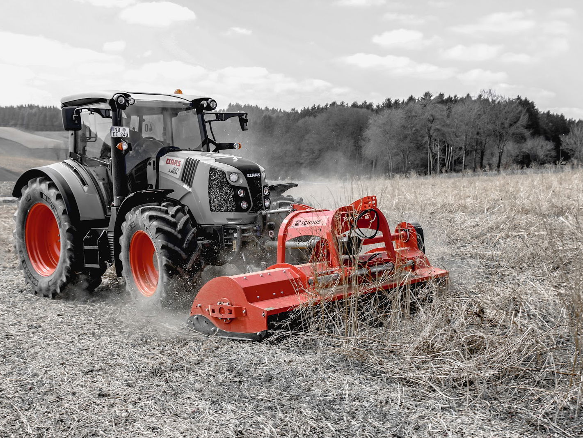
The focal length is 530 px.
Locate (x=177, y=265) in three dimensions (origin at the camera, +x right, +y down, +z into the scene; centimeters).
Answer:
(-104, 42, 488)

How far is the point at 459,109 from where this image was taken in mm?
42253

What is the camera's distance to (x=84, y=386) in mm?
3511

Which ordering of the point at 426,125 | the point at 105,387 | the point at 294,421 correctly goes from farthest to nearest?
the point at 426,125, the point at 105,387, the point at 294,421

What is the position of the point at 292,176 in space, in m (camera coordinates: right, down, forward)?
(0.06, -2.04, 25.38)

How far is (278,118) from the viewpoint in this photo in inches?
1177

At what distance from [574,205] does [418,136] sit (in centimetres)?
3101

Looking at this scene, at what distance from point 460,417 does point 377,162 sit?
30432 millimetres

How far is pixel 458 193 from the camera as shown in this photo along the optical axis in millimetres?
11595

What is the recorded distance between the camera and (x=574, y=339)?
2878mm

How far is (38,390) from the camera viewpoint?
3.49 metres

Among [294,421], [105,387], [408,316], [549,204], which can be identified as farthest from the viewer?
[549,204]

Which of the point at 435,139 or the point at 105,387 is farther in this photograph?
the point at 435,139

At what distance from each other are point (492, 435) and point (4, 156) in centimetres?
4450

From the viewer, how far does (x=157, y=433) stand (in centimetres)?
286

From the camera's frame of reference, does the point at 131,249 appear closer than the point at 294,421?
No

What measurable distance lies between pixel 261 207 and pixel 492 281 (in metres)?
2.52

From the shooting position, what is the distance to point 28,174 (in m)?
6.56

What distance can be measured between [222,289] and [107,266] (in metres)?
2.38

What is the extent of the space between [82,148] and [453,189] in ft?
29.4

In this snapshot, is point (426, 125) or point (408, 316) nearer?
point (408, 316)

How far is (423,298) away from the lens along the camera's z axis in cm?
461

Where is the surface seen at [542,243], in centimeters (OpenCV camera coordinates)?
(296, 29, 615)
